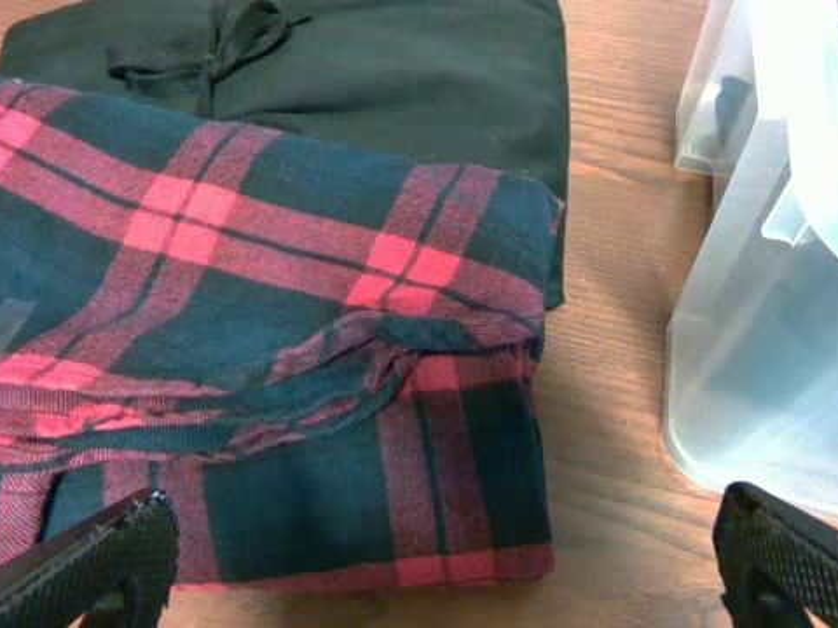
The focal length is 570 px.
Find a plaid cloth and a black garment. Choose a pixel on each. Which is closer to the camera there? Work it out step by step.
Plaid cloth: at (266, 356), depth ~ 17.4 cm
Black garment: at (421, 79), depth ~ 24.5 cm
Compare the depths: 17.4 < 24.5
Closer to the camera: plaid cloth
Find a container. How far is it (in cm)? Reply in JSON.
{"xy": [828, 393], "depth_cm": 12.6}
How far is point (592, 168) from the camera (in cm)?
29.2
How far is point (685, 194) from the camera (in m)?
0.283
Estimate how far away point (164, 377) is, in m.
0.171
